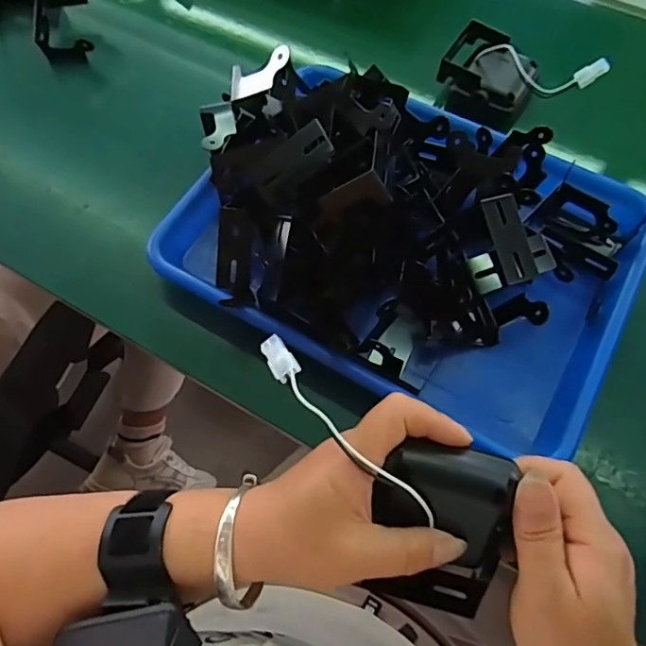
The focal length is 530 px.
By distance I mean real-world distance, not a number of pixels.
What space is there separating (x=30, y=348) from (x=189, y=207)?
30.1 centimetres

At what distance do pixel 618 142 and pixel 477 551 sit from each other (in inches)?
61.89

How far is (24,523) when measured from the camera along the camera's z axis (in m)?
0.294

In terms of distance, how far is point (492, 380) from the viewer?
378 millimetres

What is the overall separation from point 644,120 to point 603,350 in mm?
1369

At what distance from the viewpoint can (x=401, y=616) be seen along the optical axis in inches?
16.95

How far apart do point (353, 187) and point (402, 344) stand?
14.0 centimetres

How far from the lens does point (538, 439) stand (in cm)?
35.6

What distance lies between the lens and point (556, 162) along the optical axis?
40.1 cm

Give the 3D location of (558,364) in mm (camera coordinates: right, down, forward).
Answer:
(169, 29, 378)

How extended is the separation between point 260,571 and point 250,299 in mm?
204

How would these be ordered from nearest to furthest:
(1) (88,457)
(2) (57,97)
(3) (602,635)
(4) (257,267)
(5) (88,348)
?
(3) (602,635) → (4) (257,267) → (2) (57,97) → (5) (88,348) → (1) (88,457)

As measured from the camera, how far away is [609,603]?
0.231 metres

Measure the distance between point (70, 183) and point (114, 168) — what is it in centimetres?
4.0

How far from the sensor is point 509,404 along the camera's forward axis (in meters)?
0.371

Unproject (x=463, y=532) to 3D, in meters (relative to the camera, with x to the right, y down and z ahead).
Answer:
(0.070, 0.105, 0.266)

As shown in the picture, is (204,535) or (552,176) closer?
(204,535)

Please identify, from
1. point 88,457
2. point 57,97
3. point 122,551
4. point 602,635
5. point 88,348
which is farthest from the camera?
point 88,457

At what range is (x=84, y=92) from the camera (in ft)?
1.702

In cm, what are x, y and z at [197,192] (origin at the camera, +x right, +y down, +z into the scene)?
(-9.8, -10.3, 41.6)

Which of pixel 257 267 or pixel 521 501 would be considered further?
pixel 257 267

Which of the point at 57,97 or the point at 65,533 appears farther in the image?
the point at 57,97

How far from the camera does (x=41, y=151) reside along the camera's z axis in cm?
47.8
